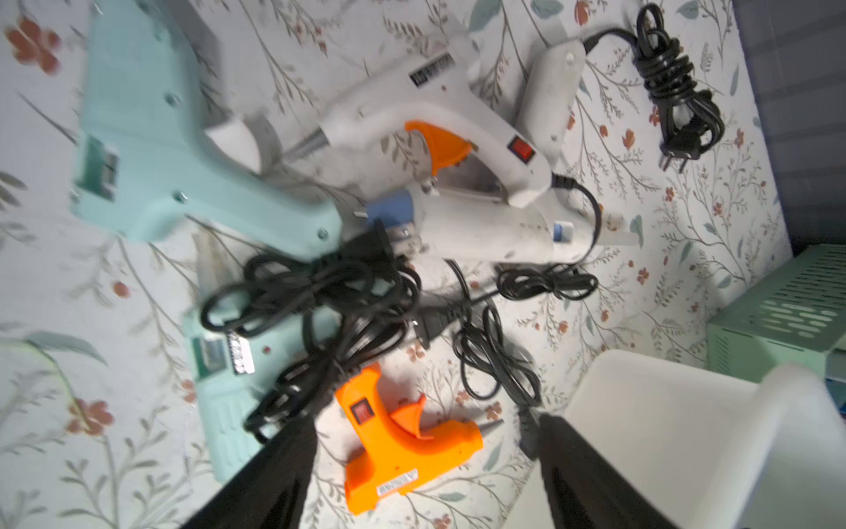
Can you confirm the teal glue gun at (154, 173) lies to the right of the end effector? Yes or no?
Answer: no
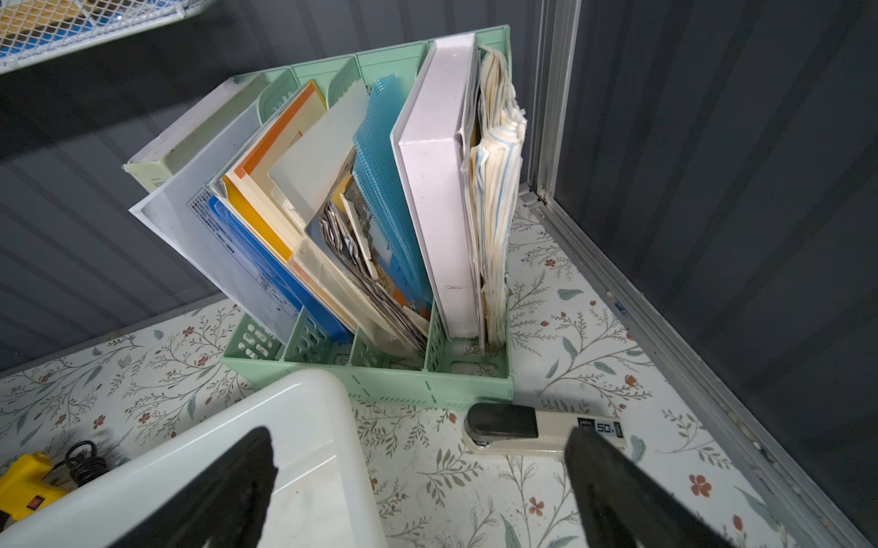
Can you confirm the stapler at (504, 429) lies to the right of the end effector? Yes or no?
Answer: yes
